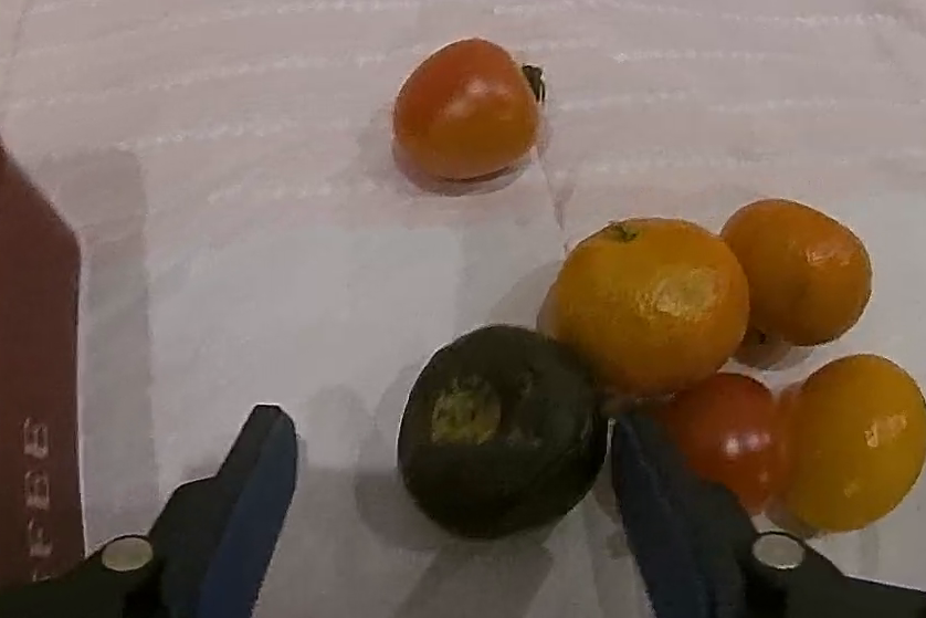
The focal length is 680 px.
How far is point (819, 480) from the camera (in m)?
0.118
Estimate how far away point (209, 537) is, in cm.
7.9
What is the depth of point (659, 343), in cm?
12.0
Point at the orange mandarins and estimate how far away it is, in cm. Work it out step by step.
Location: (651, 305)
Edge pixels: (595, 368), (713, 233)
Span in the image = √((713 − 595)² + (368 − 233)²) = 179 px
True span ≈ 3.4 cm
Depth = focal length × true span / span in the image = 680 × 3.4 / 179 = 12.9 cm
